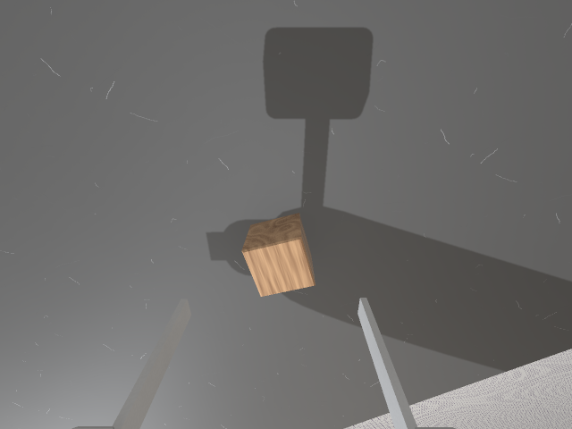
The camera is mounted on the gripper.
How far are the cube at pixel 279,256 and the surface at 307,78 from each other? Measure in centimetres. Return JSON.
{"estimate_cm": 12.0}

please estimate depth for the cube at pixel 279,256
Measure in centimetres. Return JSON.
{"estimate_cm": 16.3}

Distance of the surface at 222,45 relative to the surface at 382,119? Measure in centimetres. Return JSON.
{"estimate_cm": 11.6}

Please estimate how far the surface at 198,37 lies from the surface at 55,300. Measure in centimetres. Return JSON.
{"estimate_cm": 28.1}

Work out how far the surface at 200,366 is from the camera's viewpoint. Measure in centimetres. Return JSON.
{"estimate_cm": 27.7}

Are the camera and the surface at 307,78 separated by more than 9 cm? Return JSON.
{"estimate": true}

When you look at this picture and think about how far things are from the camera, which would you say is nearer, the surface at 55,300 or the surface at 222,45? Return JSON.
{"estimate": "surface at 222,45"}

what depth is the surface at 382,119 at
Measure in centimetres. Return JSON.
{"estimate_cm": 16.6}

